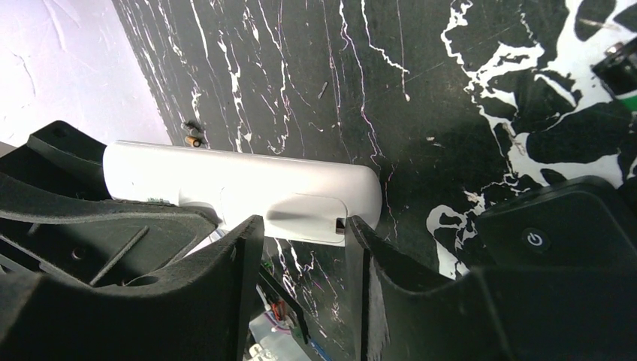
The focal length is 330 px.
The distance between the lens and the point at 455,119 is 11 centimetres.
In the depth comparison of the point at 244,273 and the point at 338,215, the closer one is the point at 244,273.
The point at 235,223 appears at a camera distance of 16 centimetres.
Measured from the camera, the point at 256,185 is 15 centimetres away.
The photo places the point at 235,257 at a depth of 10 centimetres.
